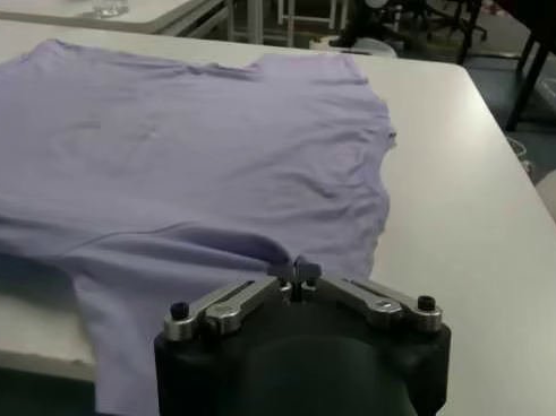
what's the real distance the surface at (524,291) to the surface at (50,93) 55.5 cm
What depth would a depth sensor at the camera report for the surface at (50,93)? 48.6 cm
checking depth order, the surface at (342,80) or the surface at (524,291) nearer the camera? the surface at (524,291)
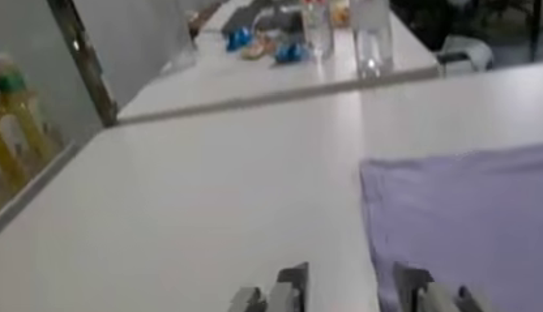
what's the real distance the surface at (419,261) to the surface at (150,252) 27.0 cm
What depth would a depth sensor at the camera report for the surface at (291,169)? 52.6 cm
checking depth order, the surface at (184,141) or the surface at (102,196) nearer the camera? the surface at (102,196)
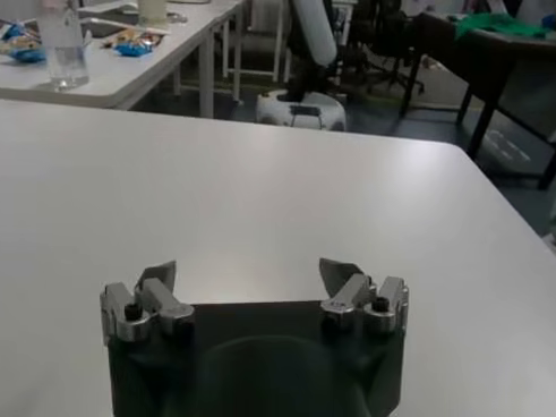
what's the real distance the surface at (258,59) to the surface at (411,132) 185.4 cm
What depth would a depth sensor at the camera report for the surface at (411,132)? 293.6 cm
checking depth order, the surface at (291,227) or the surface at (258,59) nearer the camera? the surface at (291,227)
